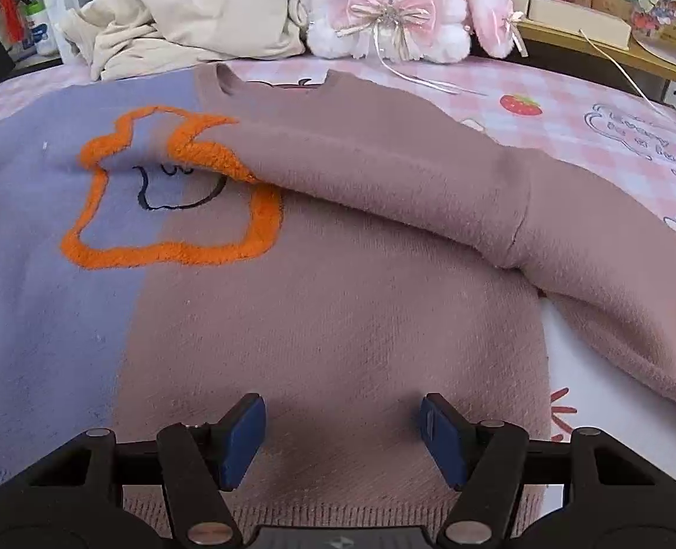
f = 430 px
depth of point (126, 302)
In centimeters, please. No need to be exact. 20
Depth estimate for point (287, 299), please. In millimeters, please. 195
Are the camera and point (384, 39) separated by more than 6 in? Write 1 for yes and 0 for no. 1
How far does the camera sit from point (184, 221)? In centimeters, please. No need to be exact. 23
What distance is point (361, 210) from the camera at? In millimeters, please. 210
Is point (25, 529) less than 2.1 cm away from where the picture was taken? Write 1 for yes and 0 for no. 0
